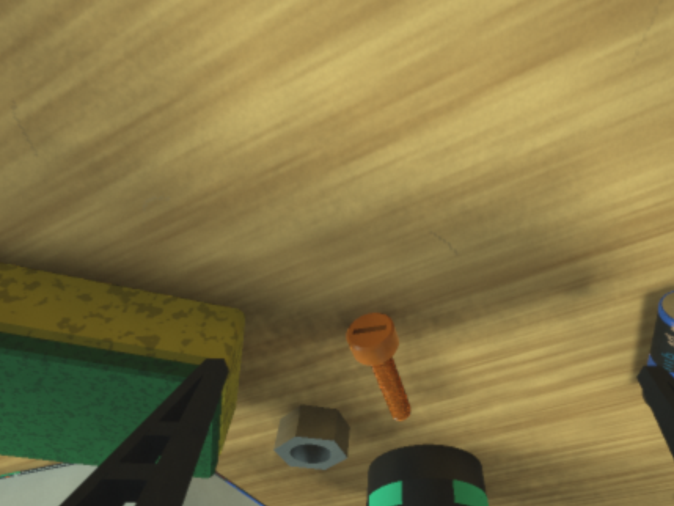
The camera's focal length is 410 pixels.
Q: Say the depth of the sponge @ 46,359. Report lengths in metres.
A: 0.111
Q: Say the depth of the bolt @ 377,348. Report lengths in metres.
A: 0.118
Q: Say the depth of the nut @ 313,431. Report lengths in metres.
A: 0.159
